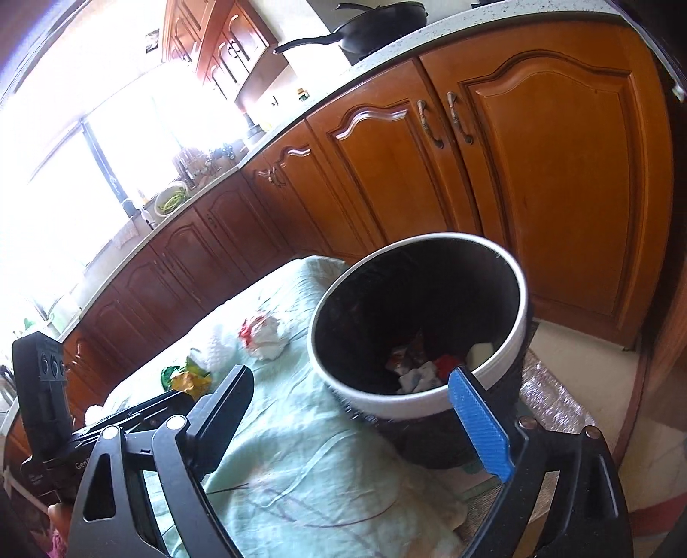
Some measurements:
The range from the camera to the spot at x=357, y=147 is 25.7 inches.
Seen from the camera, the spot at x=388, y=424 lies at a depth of 7.0 inches.
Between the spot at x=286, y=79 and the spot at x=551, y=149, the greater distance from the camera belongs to the spot at x=286, y=79.
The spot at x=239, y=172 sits 55.1 inches from the camera.
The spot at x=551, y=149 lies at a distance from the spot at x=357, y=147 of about 19.8 inches.
